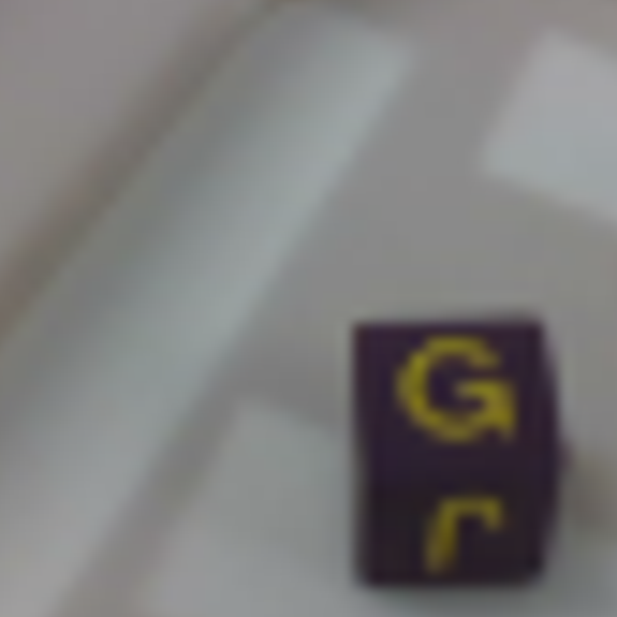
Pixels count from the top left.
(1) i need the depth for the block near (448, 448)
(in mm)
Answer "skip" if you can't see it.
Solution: Approx. 253 millimetres
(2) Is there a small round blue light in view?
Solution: No
